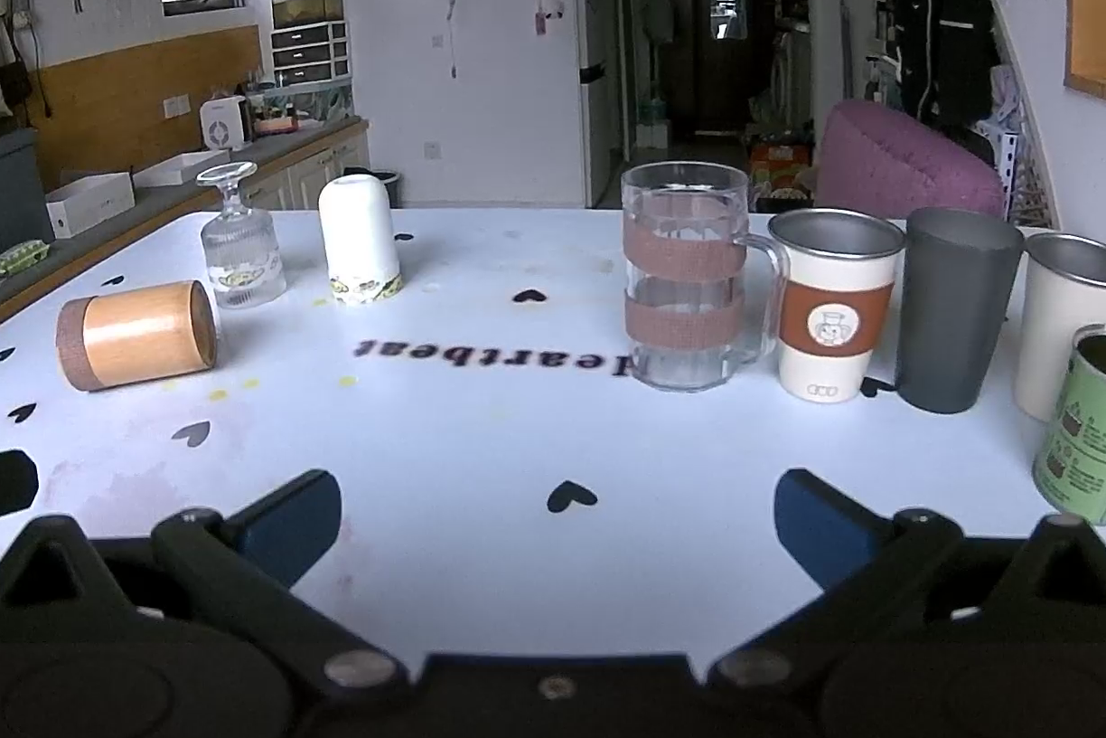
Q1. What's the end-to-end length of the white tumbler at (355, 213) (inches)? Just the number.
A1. 4

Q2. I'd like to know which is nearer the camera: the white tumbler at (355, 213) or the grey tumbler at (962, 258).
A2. grey tumbler

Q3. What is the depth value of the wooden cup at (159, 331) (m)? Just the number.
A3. 0.40

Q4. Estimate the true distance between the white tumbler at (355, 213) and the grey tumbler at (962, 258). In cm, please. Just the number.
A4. 43

